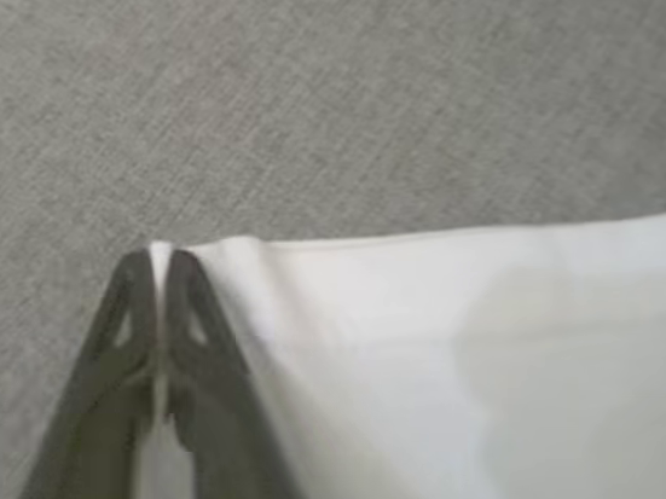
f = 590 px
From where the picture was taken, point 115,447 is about 2.6 in away.
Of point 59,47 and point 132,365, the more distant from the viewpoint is point 59,47.
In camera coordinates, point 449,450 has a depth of 3.8 in.
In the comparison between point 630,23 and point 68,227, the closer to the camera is point 68,227.
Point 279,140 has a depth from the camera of 4.0 in.
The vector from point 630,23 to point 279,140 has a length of 2.6 in.
